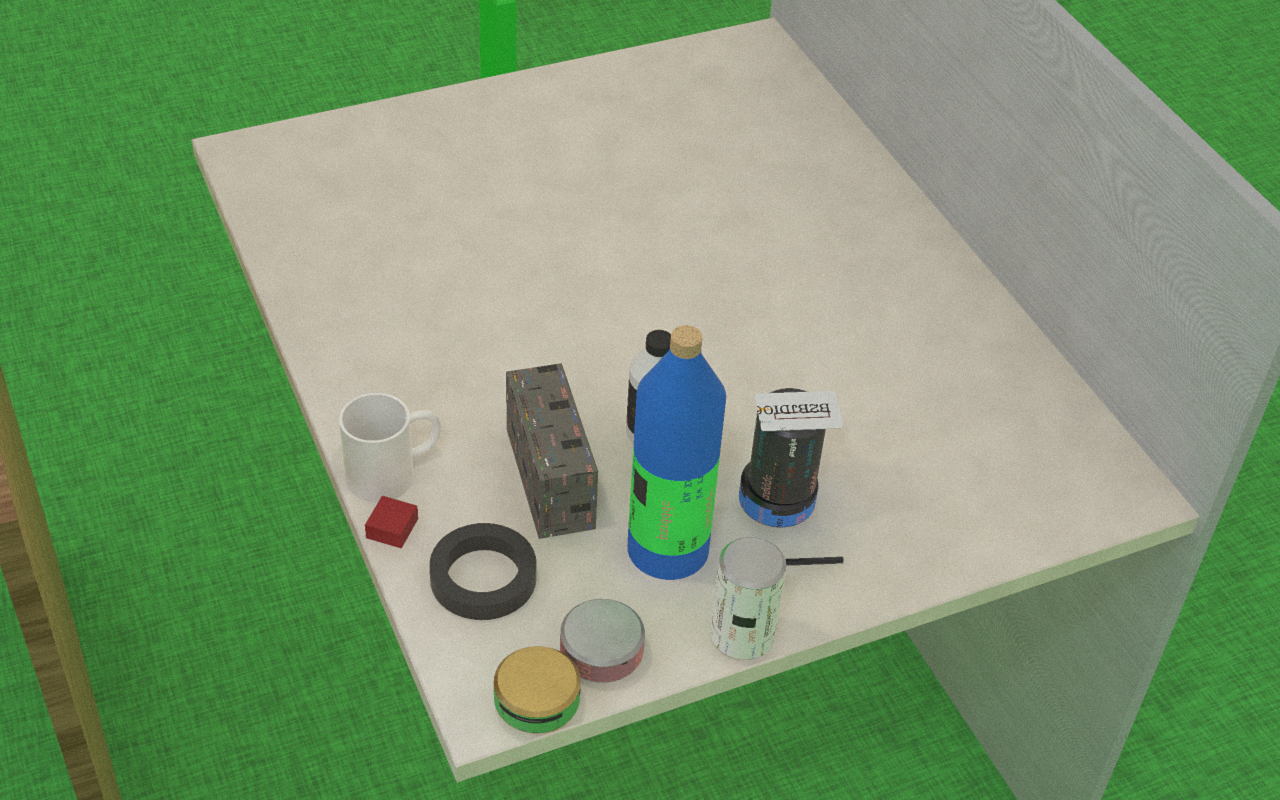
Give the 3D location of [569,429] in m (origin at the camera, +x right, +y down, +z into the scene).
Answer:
(-0.075, 0.031, 1.883)

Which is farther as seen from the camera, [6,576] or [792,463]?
[792,463]

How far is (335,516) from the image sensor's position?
2.872 m

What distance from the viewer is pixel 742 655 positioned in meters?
1.785

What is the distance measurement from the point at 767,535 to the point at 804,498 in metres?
0.058

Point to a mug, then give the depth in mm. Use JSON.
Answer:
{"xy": [384, 457], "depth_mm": 1875}

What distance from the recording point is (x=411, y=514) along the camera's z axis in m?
1.883

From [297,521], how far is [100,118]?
1192 millimetres

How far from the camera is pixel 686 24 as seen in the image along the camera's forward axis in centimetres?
393.2

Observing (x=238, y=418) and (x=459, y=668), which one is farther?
(x=238, y=418)

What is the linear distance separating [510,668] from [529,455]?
0.246m

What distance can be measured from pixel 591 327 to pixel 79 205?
5.399 feet

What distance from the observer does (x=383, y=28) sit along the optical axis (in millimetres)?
3867

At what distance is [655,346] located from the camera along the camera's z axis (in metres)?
1.908

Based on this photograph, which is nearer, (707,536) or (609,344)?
(707,536)

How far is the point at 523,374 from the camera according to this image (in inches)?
76.35

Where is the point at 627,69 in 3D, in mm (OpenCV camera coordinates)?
(-18, -471, 2520)

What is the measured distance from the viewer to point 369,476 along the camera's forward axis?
1893 millimetres
